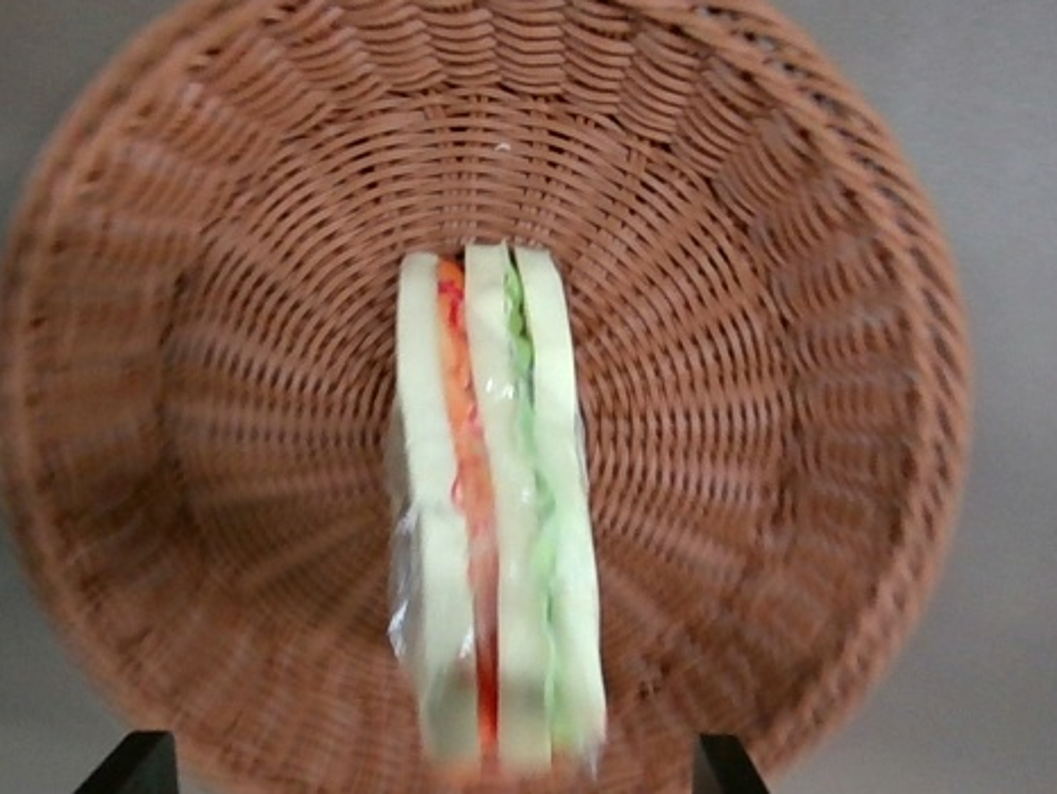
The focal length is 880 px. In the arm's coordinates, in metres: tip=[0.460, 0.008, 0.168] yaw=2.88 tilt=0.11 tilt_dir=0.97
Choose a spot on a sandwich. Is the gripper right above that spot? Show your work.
Sandwich: at (497, 513)
Going straight down, the gripper lands at: (464, 619)
Offset right in the image: about 0.008 m
Offset up in the image: about 0.022 m
Image right, in the arm's axes = (cos(yaw), sin(yaw)) = (cos(2.88), sin(2.88)) = (-0.966, 0.259)
Image up, in the arm's axes = (-sin(yaw), cos(yaw)) = (-0.259, -0.966)
Move = offset right * image right + offset up * image up = 0.008 * (-0.966, 0.259) + 0.022 * (-0.259, -0.966) = (-0.013, -0.019) m
Target = tip + move = (0.460, 0.008) + (-0.013, -0.019) = (0.447, -0.011) m
Distance to move = sqrt((-0.013)^2 + (-0.019)^2) = 0.023 m
Lined up (within 0.02 m)? 0.023 >= 0.02, so no
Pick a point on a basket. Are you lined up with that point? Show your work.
Basket: at (184, 250)
Going straight down, the gripper lands at: (464, 619)
Offset right in the image: about -0.097 m
Offset up in the image: about 0.087 m
Image right, in the arm's axes = (cos(yaw), sin(yaw)) = (cos(2.88), sin(2.88)) = (-0.966, 0.259)
Image up, in the arm's axes = (-sin(yaw), cos(yaw)) = (-0.259, -0.966)
Move = offset right * image right + offset up * image up = -0.097 * (-0.966, 0.259) + 0.087 * (-0.259, -0.966) = (0.071, -0.109) m
Target = tip + move = (0.460, 0.008) + (0.071, -0.109) = (0.531, -0.101) m
Distance to move = sqrt(0.071^2 + (-0.109)^2) = 0.130 m
Lined up (within 0.02 m)? 0.130 >= 0.02, so no
